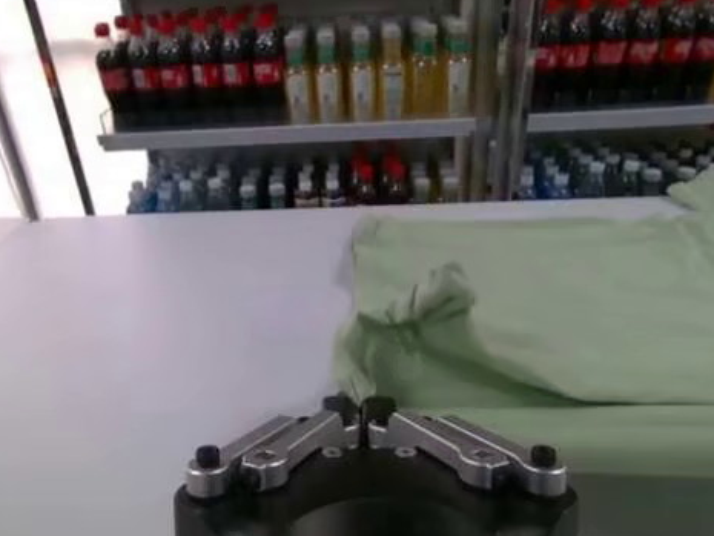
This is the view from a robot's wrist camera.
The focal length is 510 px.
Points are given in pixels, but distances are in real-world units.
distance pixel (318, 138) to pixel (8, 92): 131.4 centimetres
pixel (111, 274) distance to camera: 41.9 centimetres
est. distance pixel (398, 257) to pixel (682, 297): 20.2 centimetres
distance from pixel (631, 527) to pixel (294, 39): 110.7 centimetres
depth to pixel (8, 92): 172.5 centimetres
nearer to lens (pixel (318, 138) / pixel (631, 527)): pixel (631, 527)
